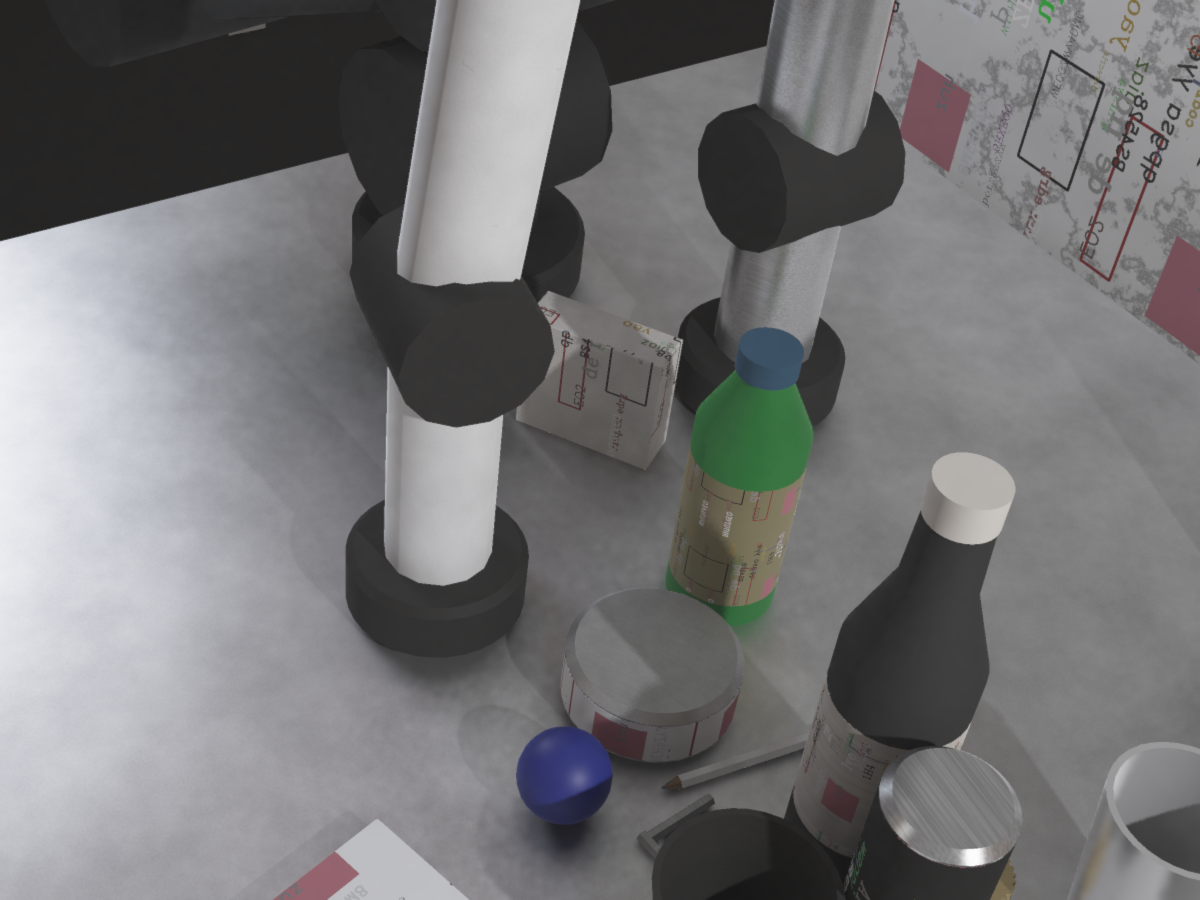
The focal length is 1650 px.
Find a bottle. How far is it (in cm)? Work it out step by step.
Location: (743, 481)
Edge pixels: (687, 461), (800, 488)
Span in pixels = √((800 - 687)² + (488 - 461)²) = 116 px
Real span ≈ 5.5 cm
Depth = focal length · real span / span in pixels = 1650 · 5.5 / 116 = 78.2 cm
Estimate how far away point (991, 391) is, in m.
1.002
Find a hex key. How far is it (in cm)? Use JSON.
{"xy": [672, 823], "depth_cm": 73.8}
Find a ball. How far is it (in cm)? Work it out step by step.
Location: (564, 775)
Edge pixels: (530, 740), (598, 809)
Span in pixels = √((598 - 530)² + (809 - 740)²) = 97 px
Real span ≈ 4.2 cm
Depth = focal length · real span / span in pixels = 1650 · 4.2 / 97 = 71.4 cm
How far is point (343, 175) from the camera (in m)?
1.104
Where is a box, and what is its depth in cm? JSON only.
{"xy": [605, 382], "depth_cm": 89.1}
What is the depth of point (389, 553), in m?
0.794
